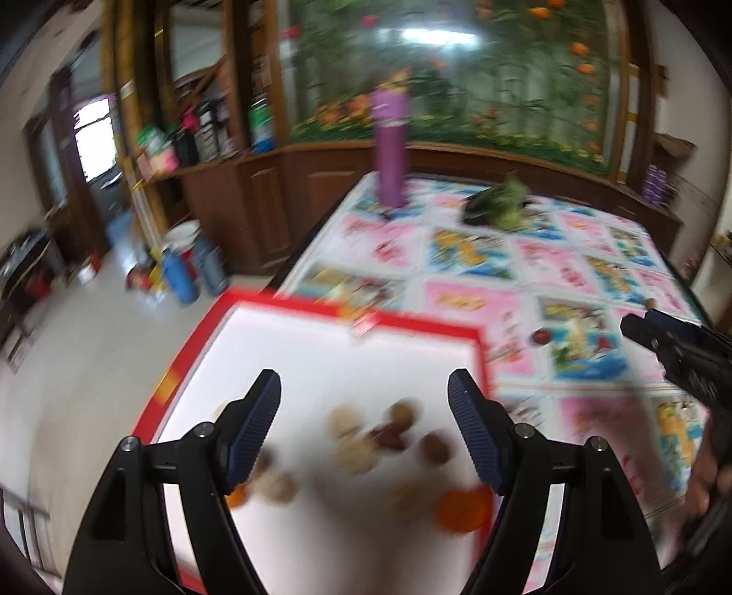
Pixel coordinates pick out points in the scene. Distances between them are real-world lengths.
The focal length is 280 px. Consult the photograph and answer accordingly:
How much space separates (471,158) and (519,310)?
1077 mm

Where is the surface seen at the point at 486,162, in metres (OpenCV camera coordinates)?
(0.563, -0.635, 1.084)

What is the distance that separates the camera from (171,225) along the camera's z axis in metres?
1.616

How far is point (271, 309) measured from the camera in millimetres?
278

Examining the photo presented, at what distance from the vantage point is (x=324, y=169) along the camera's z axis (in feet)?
4.151

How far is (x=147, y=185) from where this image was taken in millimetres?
1315

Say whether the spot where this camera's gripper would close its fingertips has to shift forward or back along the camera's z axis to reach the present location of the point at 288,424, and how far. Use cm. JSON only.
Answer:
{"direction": "forward", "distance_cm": 6.5}

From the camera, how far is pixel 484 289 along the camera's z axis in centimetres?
32.3

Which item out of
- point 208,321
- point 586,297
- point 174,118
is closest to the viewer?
point 208,321

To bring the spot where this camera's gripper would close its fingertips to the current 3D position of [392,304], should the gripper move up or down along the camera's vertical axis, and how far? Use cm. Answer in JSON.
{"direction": "up", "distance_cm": 3.2}

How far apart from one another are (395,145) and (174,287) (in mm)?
1490

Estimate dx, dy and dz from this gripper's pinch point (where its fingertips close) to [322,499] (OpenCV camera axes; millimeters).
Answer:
(-27, 97, 23)

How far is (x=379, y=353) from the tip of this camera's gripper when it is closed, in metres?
0.123

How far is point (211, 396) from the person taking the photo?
0.683ft

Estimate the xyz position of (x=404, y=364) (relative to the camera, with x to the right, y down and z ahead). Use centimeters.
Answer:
(3.7, 5.5, 24.4)

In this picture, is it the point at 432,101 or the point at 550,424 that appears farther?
the point at 432,101

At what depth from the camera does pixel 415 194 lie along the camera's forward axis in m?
0.561

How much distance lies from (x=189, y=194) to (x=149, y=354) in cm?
91.4

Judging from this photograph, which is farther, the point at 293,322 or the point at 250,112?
the point at 250,112

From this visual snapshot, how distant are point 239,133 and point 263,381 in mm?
1543

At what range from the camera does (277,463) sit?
0.171 m

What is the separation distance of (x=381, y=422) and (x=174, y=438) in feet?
0.567

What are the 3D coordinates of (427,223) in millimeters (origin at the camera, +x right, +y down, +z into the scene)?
(111, -134, 458)

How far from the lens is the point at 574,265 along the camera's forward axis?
1.180 ft

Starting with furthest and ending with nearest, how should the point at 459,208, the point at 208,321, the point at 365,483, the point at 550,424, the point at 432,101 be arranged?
1. the point at 432,101
2. the point at 459,208
3. the point at 208,321
4. the point at 550,424
5. the point at 365,483

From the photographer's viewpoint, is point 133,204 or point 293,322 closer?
point 293,322

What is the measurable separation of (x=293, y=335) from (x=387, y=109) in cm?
38.5
